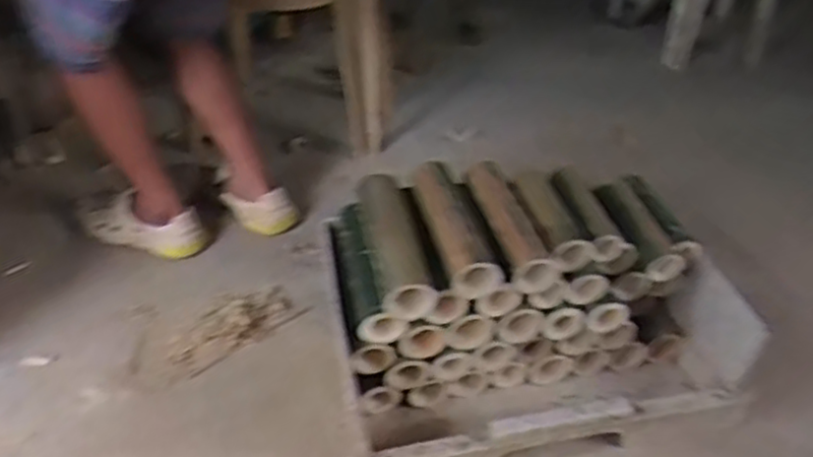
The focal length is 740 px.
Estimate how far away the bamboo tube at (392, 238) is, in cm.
105.3
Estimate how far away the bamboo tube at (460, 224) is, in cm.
106.2
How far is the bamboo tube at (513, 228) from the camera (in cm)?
108.1
